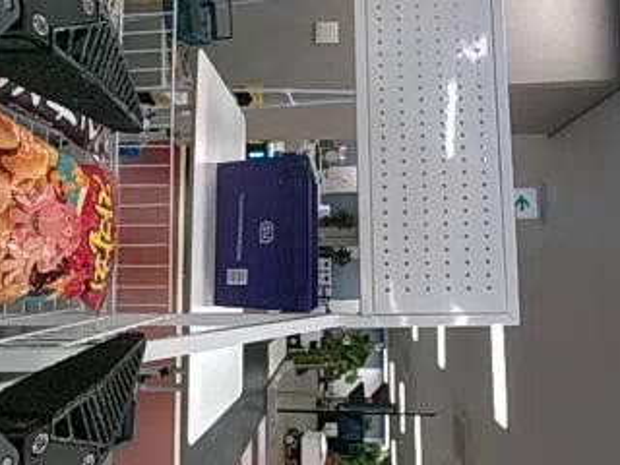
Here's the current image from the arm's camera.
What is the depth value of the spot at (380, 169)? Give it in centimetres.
53.1
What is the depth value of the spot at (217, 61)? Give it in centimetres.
238.1
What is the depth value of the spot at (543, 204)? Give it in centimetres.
301.7
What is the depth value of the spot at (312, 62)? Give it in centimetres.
230.8
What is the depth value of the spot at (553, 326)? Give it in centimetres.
288.0
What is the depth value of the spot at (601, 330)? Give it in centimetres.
235.9
